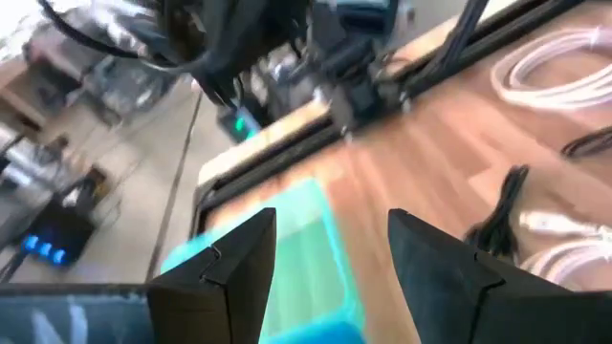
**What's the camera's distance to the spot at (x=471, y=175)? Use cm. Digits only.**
37.0

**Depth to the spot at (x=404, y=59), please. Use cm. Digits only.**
61.3

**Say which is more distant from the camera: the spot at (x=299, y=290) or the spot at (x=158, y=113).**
spot at (x=158, y=113)

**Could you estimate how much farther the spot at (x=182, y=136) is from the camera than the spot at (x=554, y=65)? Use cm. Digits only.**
329.2

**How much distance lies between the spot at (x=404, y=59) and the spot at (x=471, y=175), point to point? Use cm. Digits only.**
33.4

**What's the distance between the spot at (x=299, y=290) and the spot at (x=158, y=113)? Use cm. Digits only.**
495.3

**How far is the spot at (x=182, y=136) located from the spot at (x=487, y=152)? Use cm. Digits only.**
378.4

